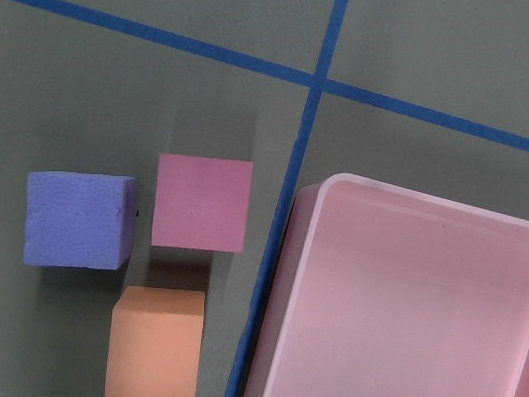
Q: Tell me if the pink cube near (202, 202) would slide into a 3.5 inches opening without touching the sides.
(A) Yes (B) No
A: (A) Yes
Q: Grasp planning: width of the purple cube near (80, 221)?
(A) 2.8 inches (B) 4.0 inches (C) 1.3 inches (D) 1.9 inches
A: (A) 2.8 inches
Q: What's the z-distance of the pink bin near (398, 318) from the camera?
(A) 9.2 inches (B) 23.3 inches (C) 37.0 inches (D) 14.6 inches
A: (D) 14.6 inches
